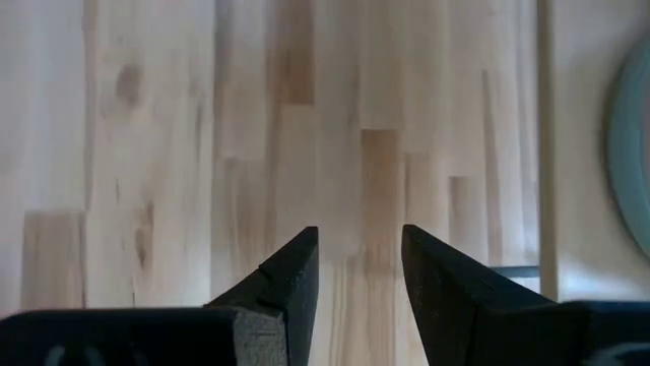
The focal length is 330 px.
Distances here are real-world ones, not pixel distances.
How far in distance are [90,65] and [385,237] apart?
0.29 m

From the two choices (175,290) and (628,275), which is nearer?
(628,275)

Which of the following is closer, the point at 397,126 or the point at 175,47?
the point at 175,47

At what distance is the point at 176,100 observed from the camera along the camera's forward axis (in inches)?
10.73

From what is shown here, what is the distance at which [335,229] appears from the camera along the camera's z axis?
29.9 cm

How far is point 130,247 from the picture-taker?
0.848 ft

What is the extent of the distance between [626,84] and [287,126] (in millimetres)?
231

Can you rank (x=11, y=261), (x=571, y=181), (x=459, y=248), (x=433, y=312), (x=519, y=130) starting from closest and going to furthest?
(x=433, y=312) < (x=571, y=181) < (x=11, y=261) < (x=459, y=248) < (x=519, y=130)

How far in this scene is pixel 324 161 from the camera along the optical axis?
0.30 m

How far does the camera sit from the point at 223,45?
284 millimetres

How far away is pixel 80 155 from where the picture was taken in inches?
9.99

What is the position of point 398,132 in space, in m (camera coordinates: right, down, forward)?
(0.065, -0.049, 0.318)

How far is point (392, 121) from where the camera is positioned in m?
0.32

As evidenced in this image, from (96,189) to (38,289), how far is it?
0.271 ft

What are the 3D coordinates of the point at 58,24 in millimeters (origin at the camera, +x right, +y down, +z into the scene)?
(-214, -124, 255)

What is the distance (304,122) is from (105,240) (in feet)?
0.61

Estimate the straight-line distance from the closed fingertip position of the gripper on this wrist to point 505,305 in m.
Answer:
0.06

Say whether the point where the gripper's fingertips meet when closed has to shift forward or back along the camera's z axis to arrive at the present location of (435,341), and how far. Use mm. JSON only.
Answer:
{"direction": "back", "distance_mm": 28}

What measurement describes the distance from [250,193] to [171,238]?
0.238 feet

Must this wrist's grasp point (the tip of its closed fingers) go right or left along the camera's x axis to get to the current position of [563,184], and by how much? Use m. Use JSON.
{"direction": "right", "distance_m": 0.117}

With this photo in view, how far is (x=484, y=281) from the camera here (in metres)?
0.07

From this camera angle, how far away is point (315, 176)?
0.30 m

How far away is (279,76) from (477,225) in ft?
0.79

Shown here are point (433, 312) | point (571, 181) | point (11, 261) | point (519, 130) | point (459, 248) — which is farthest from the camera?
point (519, 130)

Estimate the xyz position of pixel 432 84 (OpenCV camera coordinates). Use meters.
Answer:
(0.101, -0.099, 0.330)

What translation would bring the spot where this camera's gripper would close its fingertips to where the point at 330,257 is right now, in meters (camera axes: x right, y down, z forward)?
(-0.012, 0.048, 0.187)

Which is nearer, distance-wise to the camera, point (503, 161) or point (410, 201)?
point (410, 201)
